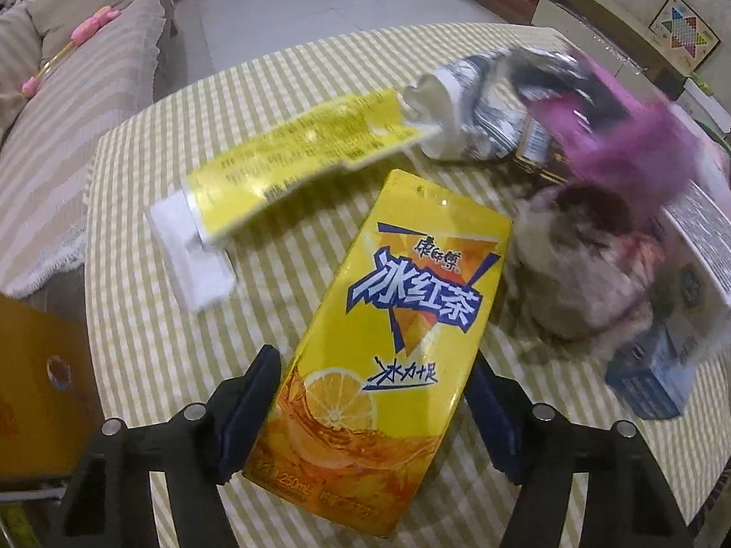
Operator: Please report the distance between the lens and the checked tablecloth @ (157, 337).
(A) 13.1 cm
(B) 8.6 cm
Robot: (A) 13.1 cm
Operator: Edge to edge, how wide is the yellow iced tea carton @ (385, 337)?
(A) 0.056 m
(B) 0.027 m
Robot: (A) 0.056 m
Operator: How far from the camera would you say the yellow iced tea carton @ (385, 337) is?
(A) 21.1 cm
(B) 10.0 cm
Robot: (B) 10.0 cm
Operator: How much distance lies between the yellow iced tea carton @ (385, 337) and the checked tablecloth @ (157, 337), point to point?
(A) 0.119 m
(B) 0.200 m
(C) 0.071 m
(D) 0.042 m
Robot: (A) 0.119 m
